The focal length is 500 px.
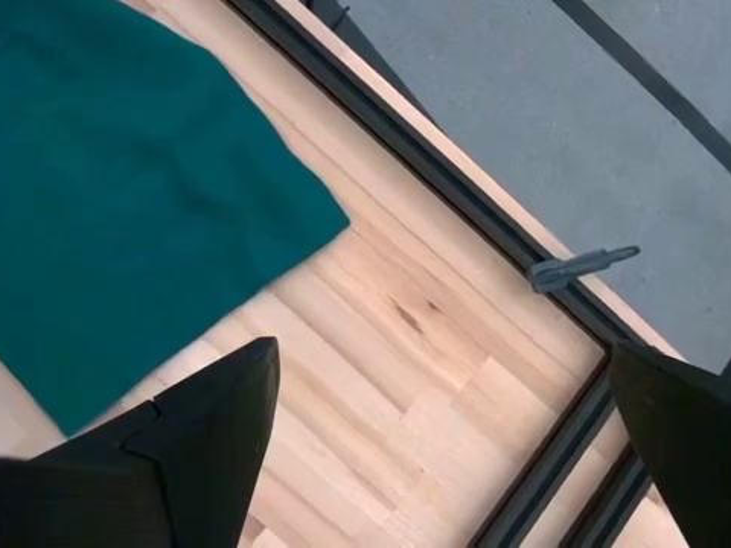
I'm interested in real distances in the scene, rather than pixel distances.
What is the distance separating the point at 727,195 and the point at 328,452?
1.55 m

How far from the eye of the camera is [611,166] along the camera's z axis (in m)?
1.35

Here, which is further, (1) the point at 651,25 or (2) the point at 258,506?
(1) the point at 651,25

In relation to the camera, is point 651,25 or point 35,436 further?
point 651,25

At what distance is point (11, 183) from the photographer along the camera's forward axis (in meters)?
0.33

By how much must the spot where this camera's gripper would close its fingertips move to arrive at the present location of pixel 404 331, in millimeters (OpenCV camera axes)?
(11, 22, 246)

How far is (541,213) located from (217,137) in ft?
3.65

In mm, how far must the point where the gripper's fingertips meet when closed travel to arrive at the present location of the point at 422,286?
254

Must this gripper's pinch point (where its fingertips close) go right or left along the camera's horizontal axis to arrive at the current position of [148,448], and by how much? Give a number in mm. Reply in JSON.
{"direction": "left", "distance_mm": 44}

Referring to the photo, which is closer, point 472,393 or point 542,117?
point 472,393

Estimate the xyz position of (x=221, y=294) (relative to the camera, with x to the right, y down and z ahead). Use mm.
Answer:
(-96, 14, 338)

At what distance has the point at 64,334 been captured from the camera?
32.3 centimetres

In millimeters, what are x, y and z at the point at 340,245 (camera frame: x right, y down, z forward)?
(-17, -20, 356)

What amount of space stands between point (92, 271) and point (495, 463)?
30.4cm

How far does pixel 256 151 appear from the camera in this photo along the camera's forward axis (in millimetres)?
349

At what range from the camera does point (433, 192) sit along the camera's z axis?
14.60 inches

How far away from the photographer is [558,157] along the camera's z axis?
4.361 feet

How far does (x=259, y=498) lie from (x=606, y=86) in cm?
146.8

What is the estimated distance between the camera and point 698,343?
1.31 metres

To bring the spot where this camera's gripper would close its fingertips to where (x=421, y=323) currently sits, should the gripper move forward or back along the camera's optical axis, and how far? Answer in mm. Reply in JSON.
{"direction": "forward", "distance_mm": 249}

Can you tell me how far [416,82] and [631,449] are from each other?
1.15 m

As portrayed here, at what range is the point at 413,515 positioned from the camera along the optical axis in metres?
0.34

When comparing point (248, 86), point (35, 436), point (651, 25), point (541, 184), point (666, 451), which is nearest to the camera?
point (666, 451)

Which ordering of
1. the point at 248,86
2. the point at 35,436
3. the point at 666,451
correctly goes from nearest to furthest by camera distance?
the point at 666,451 < the point at 35,436 < the point at 248,86

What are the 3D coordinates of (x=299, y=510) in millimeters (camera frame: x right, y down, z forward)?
(-43, 157, 330)

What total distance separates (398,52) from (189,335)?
3.885 feet

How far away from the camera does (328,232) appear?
0.35m
